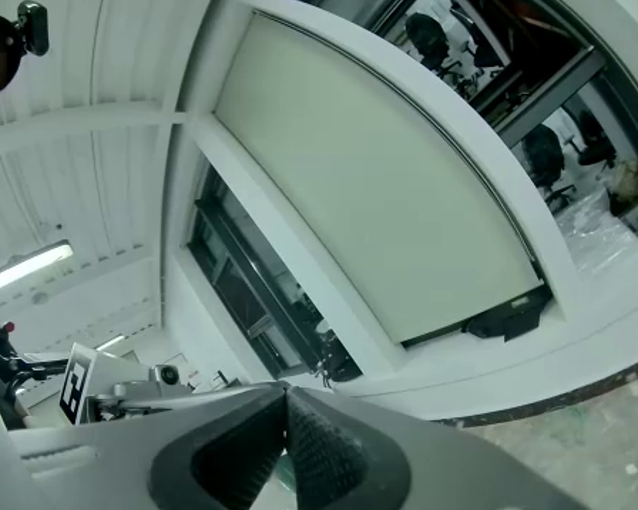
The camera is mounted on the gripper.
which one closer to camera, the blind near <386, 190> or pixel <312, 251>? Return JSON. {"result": "blind near <386, 190>"}
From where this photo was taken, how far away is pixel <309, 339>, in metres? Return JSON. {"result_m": 1.77}
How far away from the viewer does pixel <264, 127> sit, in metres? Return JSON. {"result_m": 1.14}
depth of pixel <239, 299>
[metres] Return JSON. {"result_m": 2.14}
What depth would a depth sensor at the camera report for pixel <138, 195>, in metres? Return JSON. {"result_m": 1.67}
